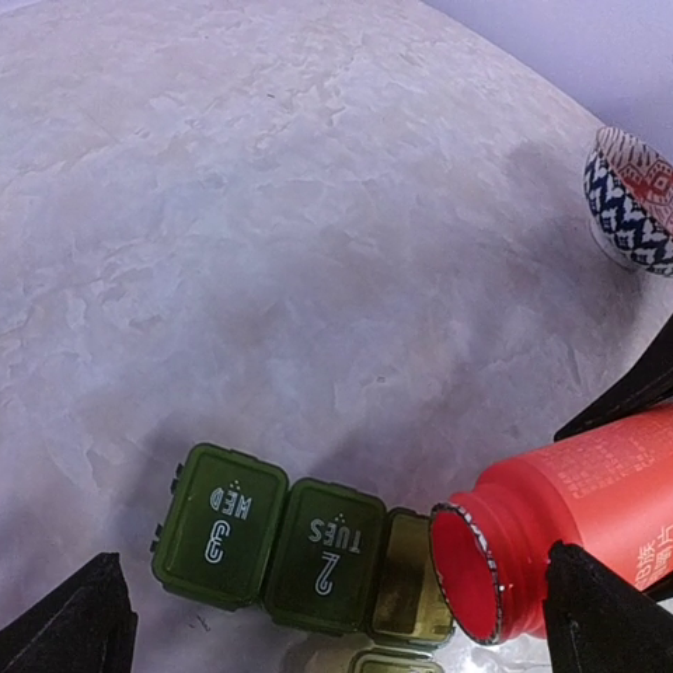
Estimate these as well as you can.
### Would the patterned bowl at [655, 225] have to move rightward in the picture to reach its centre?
no

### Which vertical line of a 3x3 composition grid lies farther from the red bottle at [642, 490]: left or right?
left

